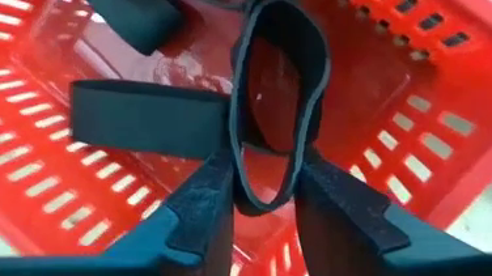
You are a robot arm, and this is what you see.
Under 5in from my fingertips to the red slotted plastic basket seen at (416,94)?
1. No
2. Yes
2. Yes
